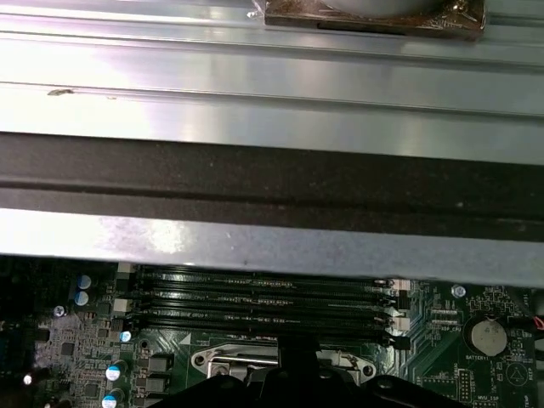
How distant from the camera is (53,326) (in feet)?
0.623

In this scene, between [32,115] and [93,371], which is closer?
[93,371]

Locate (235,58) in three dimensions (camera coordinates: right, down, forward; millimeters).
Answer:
(-27, -110, 246)

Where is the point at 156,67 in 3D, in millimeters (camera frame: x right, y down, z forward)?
(-85, -104, 245)

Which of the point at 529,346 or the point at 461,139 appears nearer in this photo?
the point at 529,346

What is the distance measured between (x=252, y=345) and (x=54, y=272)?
0.402 ft

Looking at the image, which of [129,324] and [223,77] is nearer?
[129,324]

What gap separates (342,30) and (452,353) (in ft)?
0.748

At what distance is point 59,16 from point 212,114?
0.453 ft

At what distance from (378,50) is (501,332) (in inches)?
7.93

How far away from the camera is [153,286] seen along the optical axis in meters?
0.190

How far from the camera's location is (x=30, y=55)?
24.4 cm

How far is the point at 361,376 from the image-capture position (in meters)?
0.184

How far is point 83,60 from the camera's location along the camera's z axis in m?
0.245

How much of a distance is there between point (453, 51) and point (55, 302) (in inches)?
12.37

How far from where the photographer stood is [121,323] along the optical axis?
173mm

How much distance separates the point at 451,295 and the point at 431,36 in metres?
0.185

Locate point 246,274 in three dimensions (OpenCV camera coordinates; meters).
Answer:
(-0.015, 0.037, 0.192)

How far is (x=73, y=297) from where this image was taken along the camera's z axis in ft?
0.630

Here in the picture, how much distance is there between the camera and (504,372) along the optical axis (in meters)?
0.188

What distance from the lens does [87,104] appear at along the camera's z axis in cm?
24.2
